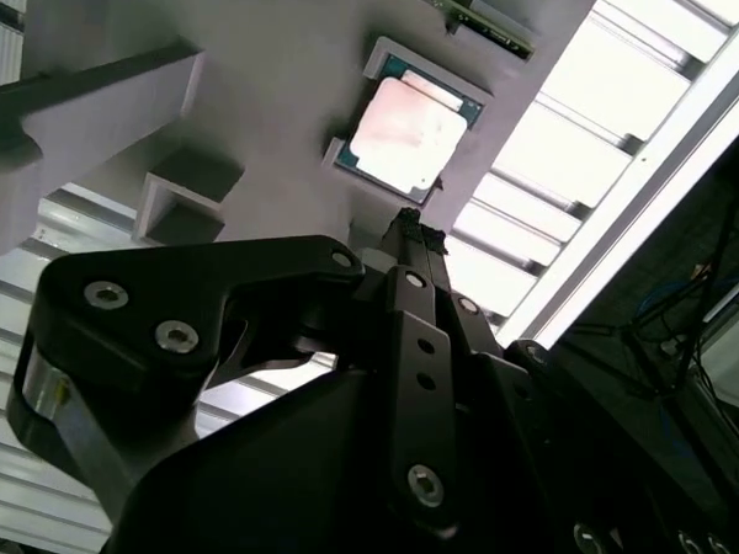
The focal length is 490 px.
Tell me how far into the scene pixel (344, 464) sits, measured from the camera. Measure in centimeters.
6.9 cm
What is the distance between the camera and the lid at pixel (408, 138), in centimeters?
21.9 cm
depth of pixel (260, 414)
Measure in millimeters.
72 mm
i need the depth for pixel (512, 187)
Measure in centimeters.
25.1 cm
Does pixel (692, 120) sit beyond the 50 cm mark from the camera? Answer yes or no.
no
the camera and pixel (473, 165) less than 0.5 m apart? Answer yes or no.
yes
